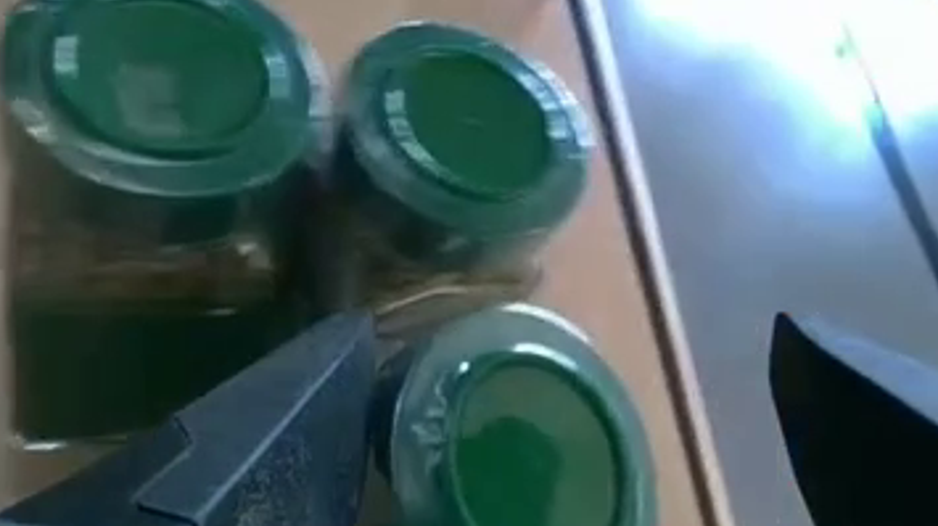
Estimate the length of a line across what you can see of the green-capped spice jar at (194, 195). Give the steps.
Physical size: about 4.2 cm
Edge pixels: (12, 205), (310, 190)
Size in the image = sqrt((310 - 12)^2 + (205 - 190)^2) = 298 px
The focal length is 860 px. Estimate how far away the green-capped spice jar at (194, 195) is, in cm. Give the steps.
Distance = focal length * physical size / size in the image = 860 * 4.2 / 298 = 12.1 cm
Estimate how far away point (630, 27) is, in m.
1.81
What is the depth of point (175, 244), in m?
0.12
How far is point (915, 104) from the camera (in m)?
2.12
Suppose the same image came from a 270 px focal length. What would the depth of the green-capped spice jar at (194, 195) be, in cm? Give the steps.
Distance = focal length * physical size / size in the image = 270 * 4.2 / 298 = 3.8 cm
